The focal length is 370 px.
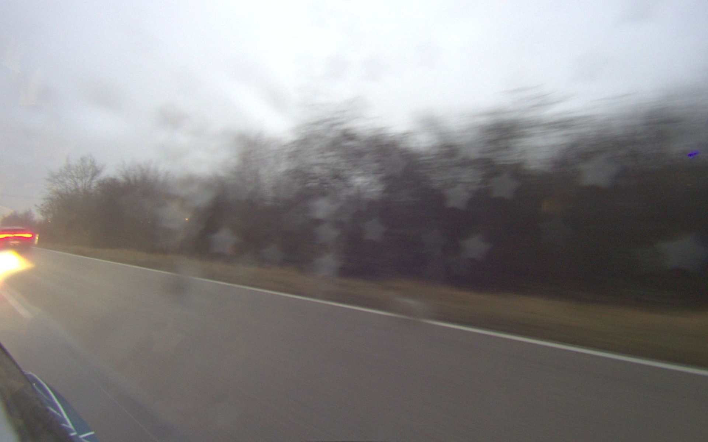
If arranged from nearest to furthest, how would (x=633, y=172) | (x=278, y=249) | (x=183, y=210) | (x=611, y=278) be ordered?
(x=633, y=172)
(x=611, y=278)
(x=278, y=249)
(x=183, y=210)

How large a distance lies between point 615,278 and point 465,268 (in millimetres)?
3268

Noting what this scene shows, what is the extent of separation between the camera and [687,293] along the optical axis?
6673mm

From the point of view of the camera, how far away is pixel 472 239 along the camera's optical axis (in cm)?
952

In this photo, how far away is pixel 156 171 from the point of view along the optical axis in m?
27.1

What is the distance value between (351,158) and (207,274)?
644 cm

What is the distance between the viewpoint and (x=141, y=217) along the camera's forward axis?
1020 inches

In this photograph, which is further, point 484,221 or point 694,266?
point 484,221

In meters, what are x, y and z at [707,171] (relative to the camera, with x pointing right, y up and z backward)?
(6.63, 0.87, -6.80)

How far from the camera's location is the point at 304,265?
12865 mm

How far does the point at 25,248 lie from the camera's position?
70.0ft

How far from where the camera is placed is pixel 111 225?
31.3 metres

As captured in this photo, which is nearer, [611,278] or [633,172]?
[633,172]

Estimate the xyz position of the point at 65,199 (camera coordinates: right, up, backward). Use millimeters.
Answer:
(-33536, 2359, -43590)

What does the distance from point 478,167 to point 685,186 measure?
4.50 metres

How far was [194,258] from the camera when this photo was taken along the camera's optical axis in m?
20.0

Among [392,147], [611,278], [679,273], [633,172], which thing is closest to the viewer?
[679,273]

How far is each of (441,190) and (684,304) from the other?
19.3 feet

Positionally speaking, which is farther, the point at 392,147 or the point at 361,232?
the point at 392,147

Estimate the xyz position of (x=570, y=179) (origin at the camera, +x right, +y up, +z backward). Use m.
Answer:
(4.90, 0.86, -8.13)

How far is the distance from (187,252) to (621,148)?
19729mm

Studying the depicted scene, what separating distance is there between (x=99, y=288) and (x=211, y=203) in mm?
11738

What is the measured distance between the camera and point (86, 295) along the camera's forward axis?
8.25m
